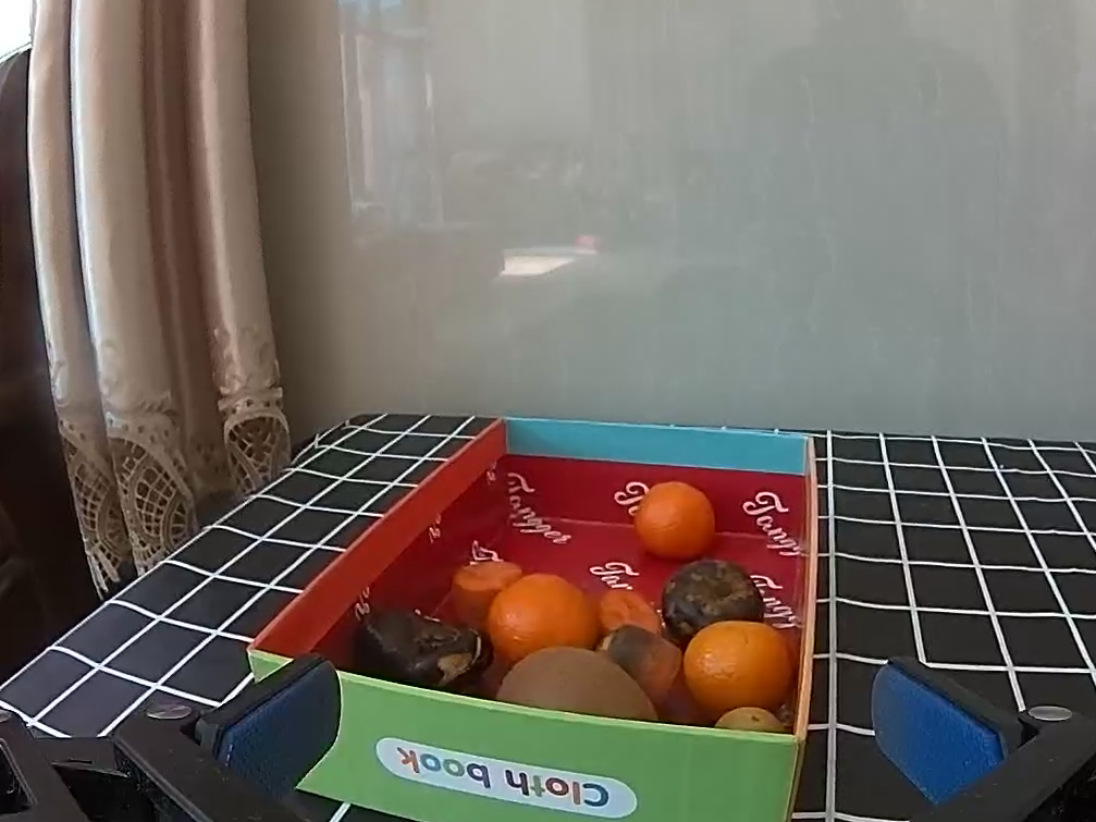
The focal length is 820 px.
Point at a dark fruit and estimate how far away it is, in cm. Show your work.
Pixel: (709, 591)
Edges: (662, 612), (752, 582)
Size in pixels = √((752 - 662)² + (612 - 582)²) = 95 px
Physical size ≈ 3.8 cm
Distance = focal length · physical size / size in pixels = 820 · 3.8 / 95 = 32.8 cm
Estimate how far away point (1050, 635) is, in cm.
31.1
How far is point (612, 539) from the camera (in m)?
0.407
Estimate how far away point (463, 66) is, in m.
0.571
